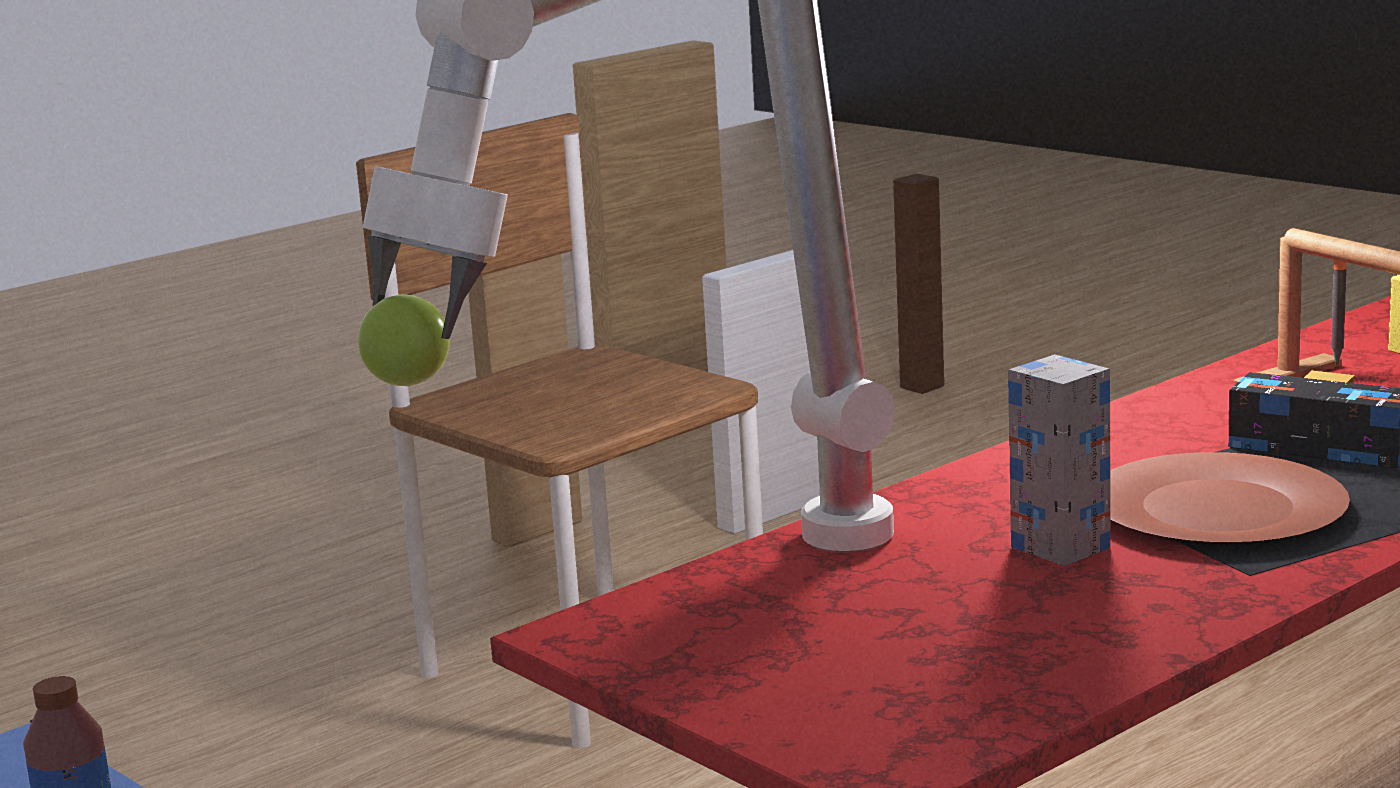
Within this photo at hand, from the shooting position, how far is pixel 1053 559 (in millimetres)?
2220

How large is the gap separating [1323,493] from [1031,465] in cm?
34.7

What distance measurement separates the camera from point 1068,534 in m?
2.20

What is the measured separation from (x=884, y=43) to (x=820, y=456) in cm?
543.2

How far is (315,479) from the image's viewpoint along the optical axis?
447.6 centimetres

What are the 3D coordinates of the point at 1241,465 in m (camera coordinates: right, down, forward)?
(0.600, 0.079, 2.421)

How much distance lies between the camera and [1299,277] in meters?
2.69

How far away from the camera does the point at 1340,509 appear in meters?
2.27

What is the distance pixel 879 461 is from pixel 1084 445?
2.19 m

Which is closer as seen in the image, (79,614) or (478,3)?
(478,3)

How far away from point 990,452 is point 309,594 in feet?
5.65

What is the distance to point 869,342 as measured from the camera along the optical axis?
5.17 meters

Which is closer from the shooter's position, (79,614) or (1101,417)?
(1101,417)

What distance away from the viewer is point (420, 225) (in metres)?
1.92

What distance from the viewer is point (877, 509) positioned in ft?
7.54

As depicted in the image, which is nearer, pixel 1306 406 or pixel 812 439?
pixel 1306 406

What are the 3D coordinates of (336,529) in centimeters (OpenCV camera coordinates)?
(-69.7, 26.0, 419.5)
